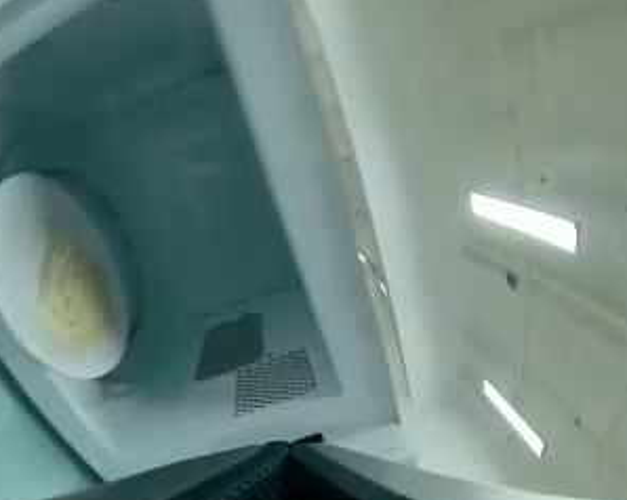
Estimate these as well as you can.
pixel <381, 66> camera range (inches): 135.5
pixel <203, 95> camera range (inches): 12.8
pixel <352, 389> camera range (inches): 7.5
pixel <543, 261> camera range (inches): 117.9
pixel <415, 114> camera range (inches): 144.2
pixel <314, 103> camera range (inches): 5.8
